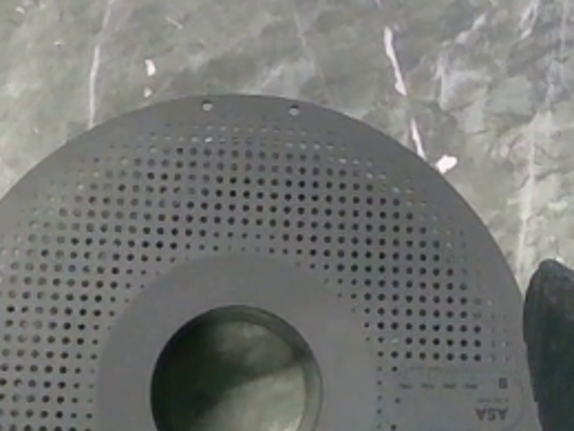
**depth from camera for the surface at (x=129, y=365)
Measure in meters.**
0.307 meters

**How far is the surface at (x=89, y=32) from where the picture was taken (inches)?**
15.6 inches

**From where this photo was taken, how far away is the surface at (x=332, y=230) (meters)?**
0.320 meters

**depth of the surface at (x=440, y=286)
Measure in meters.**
0.320 meters

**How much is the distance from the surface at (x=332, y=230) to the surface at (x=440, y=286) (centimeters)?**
4.1 centimeters

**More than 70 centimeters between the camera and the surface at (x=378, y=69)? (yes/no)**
No

